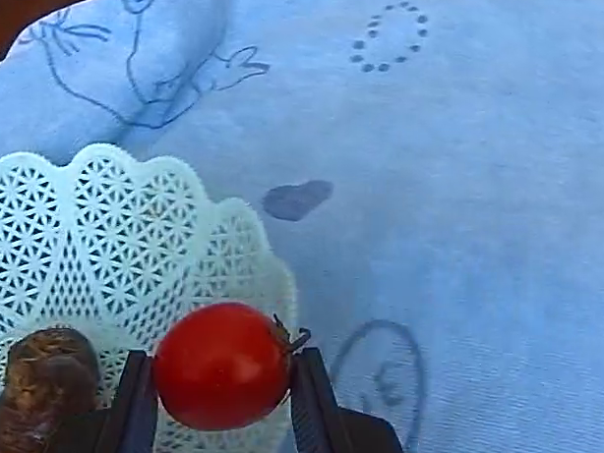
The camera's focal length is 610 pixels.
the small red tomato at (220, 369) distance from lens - 10.9 cm
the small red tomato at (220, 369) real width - 2.5 cm
